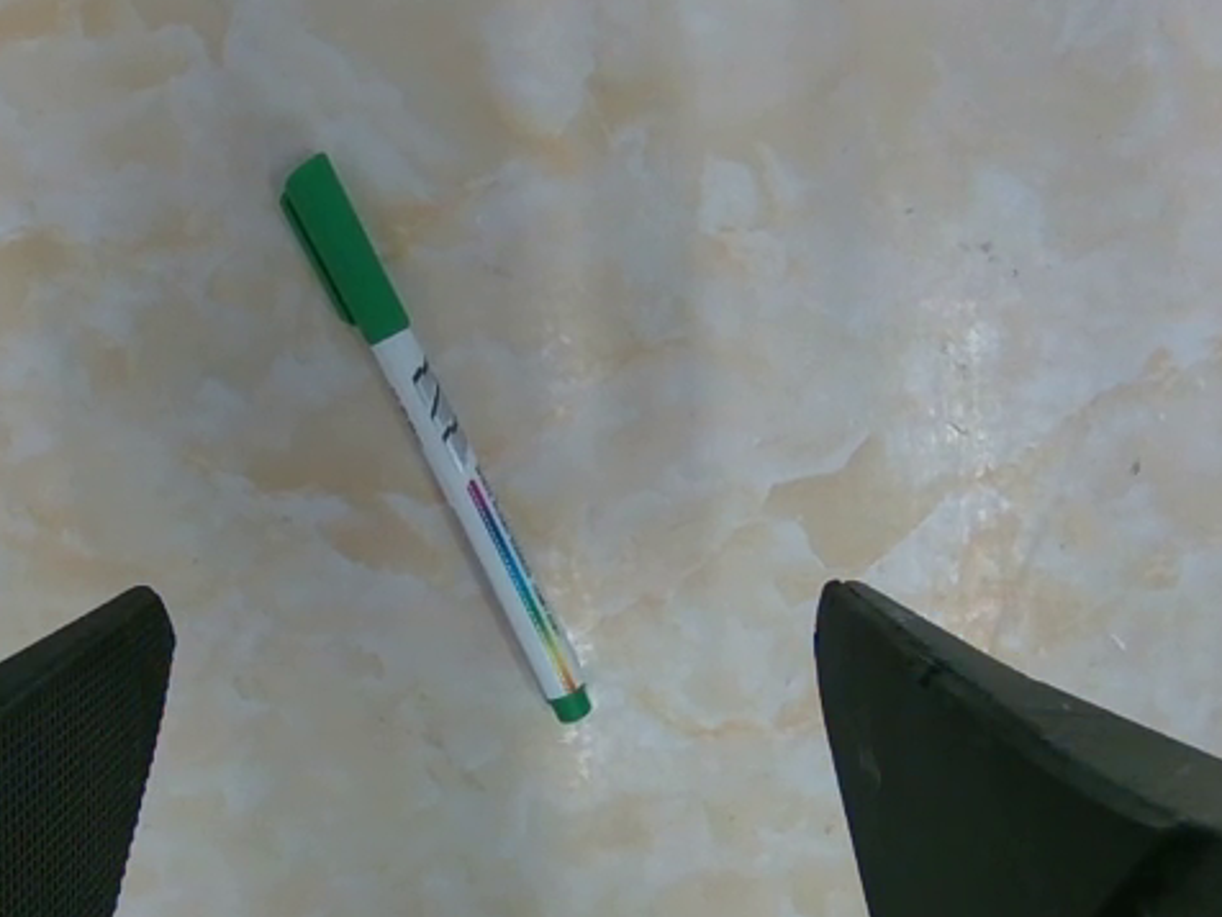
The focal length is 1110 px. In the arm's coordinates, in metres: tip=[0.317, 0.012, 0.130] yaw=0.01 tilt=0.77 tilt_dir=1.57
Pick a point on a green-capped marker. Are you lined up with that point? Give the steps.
Green-capped marker: at (435, 437)
Where the gripper would land if lowered straight down: (486, 504)
Gap right in the image ~ -0.012 m
Gap up in the image ~ 0.015 m
Image right, in the arm's axes = (cos(yaw), sin(yaw)) = (cos(0.01), sin(0.01)) = (1.000, 0.010)
Image up, in the arm's axes = (-sin(yaw), cos(yaw)) = (-0.010, 1.000)
Move = gap right * image right + gap up * image up = -0.012 * (1.000, 0.010) + 0.015 * (-0.010, 1.000) = (-0.012, 0.015) m
New position = tip + move = (0.317, 0.012) + (-0.012, 0.015) = (0.305, 0.027) m
Distance to move = sqrt((-0.012)**2 + 0.015**2) = 0.019 m
Lined up (within 0.02 m)? 0.019 < 0.02, so yes
